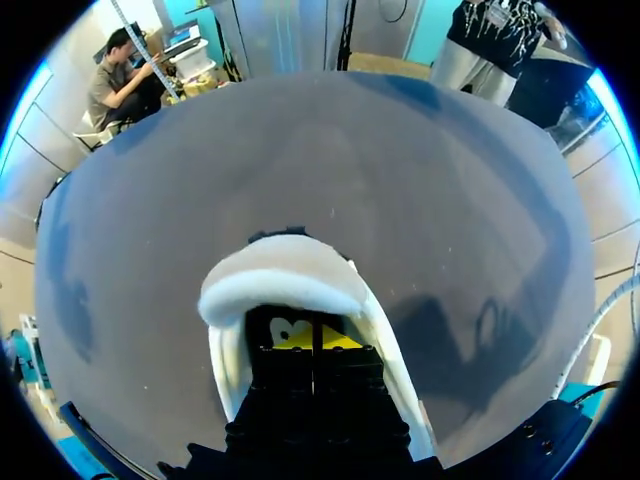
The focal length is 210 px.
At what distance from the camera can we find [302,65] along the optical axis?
432 millimetres

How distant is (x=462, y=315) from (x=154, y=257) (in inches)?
12.26

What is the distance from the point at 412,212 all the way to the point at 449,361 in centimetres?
14.9

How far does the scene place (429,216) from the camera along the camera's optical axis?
182 millimetres

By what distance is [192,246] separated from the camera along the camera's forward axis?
0.568 ft

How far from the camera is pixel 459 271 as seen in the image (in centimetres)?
17.0

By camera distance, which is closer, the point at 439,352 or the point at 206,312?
the point at 206,312

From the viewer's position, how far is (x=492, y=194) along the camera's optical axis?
0.192 meters

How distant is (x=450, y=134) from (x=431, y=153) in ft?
0.202

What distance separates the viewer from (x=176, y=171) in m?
0.193

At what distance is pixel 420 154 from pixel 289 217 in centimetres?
15.9

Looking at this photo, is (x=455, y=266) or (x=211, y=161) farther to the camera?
(x=211, y=161)

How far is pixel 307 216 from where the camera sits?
0.180m

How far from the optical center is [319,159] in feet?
0.638

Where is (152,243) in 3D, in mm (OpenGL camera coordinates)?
(-175, 1, -173)

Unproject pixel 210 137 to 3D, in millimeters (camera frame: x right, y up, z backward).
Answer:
(-128, 127, -203)

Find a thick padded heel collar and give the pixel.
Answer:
[285,285]

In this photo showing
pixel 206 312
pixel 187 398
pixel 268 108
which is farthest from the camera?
pixel 268 108
